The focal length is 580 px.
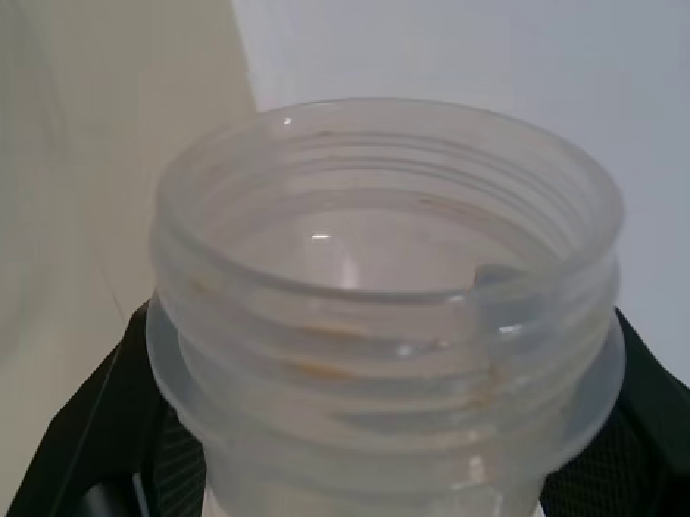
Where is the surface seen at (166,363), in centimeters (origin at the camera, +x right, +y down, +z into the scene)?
(-2.1, 1.2, 6.8)

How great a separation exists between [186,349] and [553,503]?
0.05 metres

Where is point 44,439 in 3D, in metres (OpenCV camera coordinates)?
(-0.033, 0.020, 0.062)

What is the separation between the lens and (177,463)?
0.07 meters

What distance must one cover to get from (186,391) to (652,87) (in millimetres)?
470

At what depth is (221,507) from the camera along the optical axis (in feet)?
0.26

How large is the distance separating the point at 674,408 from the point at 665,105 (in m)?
0.45

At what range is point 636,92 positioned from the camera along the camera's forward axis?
0.45 meters

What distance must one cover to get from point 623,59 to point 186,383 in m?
0.46

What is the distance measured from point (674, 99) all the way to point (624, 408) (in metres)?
0.45

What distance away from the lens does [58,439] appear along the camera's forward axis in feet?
0.20

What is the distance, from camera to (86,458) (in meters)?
0.06

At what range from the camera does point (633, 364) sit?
0.237 feet

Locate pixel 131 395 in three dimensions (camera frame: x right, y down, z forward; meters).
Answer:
(-0.024, 0.015, 0.064)

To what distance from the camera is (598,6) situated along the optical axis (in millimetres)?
432

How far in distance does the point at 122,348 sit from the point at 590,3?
1.515ft

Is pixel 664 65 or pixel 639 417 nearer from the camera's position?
pixel 639 417

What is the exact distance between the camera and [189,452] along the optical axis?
68 millimetres

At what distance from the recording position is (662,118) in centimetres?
44.9
